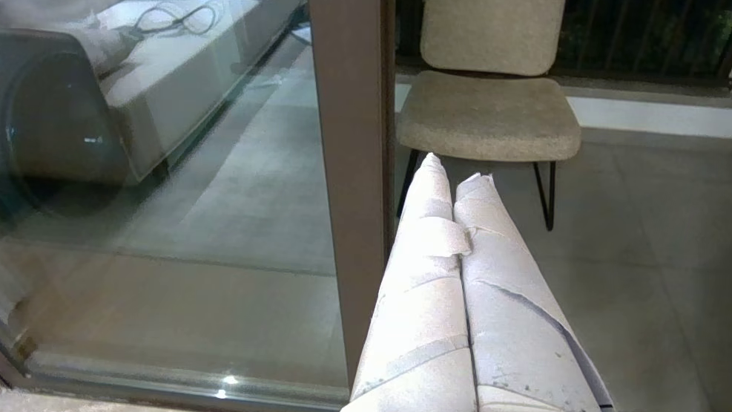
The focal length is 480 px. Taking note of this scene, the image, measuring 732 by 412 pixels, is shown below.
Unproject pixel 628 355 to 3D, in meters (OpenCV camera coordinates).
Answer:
(0.778, 0.443, 1.329)

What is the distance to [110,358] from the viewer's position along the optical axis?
3.671 ft

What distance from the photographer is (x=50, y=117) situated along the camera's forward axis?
0.674 metres

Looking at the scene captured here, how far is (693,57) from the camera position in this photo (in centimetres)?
216.6

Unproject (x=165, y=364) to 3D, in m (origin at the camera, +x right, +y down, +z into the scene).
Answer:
(-0.445, 0.353, 1.093)

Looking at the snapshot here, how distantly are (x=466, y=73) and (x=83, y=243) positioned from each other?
5.248ft

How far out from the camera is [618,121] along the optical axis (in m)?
2.284

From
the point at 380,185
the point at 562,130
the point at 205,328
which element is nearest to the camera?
the point at 380,185

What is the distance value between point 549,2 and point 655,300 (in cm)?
116.6

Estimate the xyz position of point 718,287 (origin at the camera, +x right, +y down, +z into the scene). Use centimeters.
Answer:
(119.8, 27.5, 150.4)

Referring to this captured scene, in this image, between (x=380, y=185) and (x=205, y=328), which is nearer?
(x=380, y=185)

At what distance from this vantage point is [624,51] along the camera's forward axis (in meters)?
2.221

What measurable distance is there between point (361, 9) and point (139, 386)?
3.418 feet

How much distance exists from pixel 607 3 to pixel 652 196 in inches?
35.61

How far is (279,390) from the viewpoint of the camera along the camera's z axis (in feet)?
3.587

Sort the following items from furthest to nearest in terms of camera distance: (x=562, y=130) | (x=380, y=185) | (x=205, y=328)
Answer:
(x=562, y=130)
(x=205, y=328)
(x=380, y=185)

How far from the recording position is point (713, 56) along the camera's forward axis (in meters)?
2.145

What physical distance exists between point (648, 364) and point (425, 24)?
146.5 cm

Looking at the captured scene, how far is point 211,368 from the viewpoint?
107.3 cm

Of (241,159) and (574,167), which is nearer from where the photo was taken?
(241,159)

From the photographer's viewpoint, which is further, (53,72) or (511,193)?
(511,193)

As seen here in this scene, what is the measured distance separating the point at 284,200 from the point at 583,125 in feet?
6.841

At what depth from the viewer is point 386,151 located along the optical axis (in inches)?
23.57
